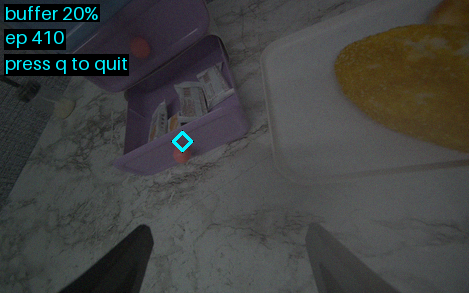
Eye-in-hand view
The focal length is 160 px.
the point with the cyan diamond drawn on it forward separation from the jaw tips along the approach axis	13.1 cm
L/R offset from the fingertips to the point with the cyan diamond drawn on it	left by 6.2 cm
